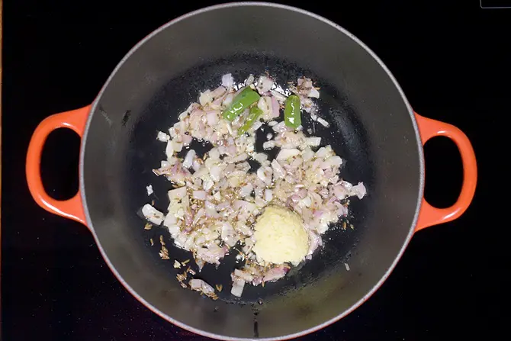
> Please verify whether the lens is less than 1300 mm from the green chili seen at [241, 103].
Yes
> How far from the camera would you say the pot's left handle seen at [34, 163] is, in mm? Use a full sentence.
In this image, the depth of the pot's left handle seen at [34, 163] is roughly 487 mm.
> Depth reading at the spot at pixel [509, 223], in mm? Use a full sentence.
The spot at pixel [509, 223] is at a depth of 552 mm.
> What's the distance from my viewpoint to the spot at pixel [263, 276], in mm? Use a full sentence.
The spot at pixel [263, 276] is at a depth of 561 mm.
> The spot at pixel [263, 276] and the pot's left handle seen at [34, 163]: distance, in mm? Use a full sentence.
The spot at pixel [263, 276] and the pot's left handle seen at [34, 163] sit about 202 mm from each other.
